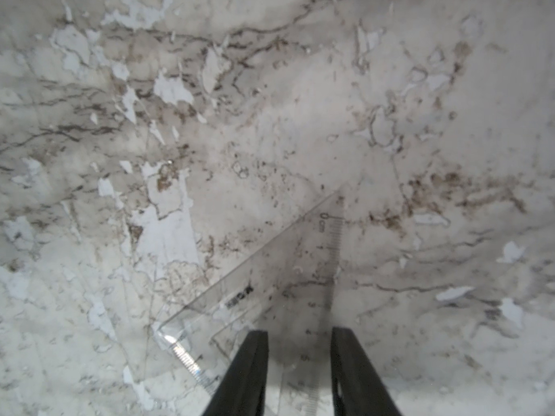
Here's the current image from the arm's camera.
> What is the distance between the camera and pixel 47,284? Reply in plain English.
The estimated depth of pixel 47,284 from the camera is 4.3 inches.
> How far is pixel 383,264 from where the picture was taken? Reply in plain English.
Pixel 383,264 sits 3.6 inches from the camera.
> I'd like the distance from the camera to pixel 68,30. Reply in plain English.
The distance between the lens and pixel 68,30 is 3.5 inches.
